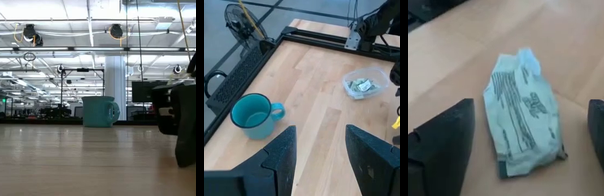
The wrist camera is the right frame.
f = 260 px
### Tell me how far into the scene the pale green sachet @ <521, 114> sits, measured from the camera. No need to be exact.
Somewhere near 0.11 m.

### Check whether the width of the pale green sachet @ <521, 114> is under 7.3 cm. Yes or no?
yes

